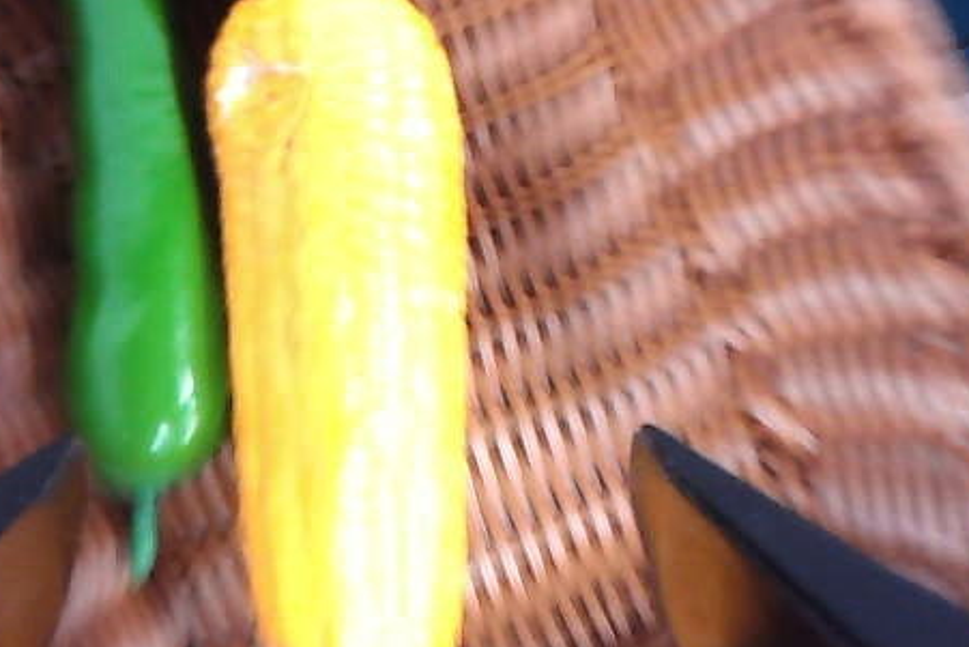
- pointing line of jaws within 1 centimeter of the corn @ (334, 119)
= No.
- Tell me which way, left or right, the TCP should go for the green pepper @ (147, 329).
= left
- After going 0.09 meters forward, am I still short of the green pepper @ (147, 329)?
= No.
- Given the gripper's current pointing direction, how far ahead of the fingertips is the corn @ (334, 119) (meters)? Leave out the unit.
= 0.068
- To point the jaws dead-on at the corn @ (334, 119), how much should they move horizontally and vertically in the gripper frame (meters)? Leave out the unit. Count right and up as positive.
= -0.006, 0.026
